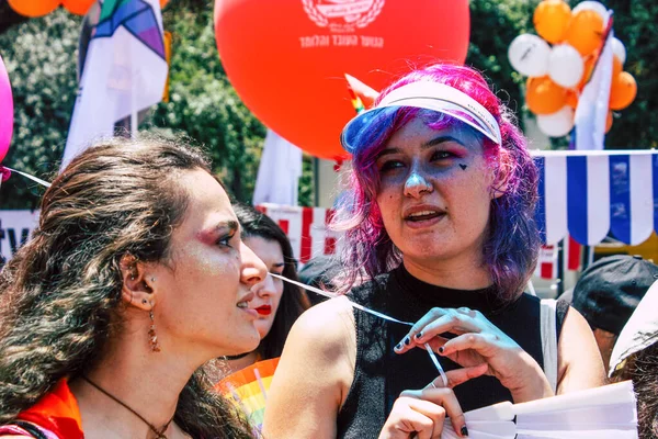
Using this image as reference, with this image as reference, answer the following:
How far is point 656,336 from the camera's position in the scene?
79.1 inches

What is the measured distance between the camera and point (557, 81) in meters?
7.63

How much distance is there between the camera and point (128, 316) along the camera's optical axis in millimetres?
1687

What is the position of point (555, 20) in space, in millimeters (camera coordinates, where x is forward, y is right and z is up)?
(7980, 2101, 1847)

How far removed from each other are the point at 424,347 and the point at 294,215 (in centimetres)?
429

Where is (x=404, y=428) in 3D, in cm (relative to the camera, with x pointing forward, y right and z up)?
(164, 14, -40)

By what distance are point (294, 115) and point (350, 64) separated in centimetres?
41

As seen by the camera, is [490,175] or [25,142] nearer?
[490,175]

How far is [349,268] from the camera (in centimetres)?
218

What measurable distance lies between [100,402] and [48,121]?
408 inches

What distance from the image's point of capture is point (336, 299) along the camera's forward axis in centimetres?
197

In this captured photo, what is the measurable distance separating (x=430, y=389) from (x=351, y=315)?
0.31 meters

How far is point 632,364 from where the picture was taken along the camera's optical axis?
207 cm

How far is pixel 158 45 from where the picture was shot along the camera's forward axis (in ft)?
15.3

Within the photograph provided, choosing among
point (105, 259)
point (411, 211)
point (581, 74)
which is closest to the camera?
point (105, 259)

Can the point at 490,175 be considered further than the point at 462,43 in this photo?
No

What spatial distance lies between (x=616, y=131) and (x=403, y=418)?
38.9ft

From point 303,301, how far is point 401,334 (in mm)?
1806

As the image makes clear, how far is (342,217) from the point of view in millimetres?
2236

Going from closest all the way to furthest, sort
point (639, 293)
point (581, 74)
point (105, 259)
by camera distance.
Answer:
point (105, 259) < point (639, 293) < point (581, 74)

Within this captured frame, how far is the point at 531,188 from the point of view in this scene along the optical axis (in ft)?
7.12

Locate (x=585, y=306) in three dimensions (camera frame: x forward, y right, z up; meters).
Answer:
(3.43, 1.02, -0.35)

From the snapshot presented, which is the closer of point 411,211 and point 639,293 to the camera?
point 411,211
